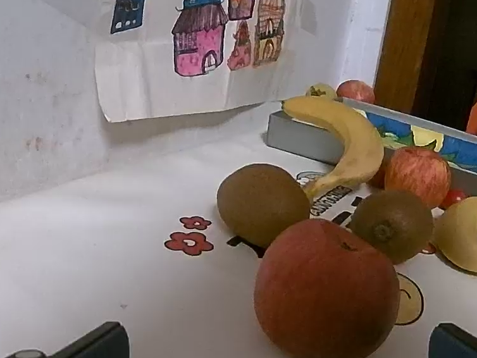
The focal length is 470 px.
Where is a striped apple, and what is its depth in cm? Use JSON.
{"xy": [417, 174], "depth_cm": 39.7}
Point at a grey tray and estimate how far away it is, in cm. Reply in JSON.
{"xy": [312, 140], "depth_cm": 50.8}
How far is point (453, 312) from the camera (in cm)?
27.8
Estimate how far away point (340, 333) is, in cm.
19.5
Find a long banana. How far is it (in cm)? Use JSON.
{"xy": [353, 147], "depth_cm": 42.4}
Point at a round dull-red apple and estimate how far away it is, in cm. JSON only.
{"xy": [326, 292], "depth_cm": 19.4}
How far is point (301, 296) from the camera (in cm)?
19.7
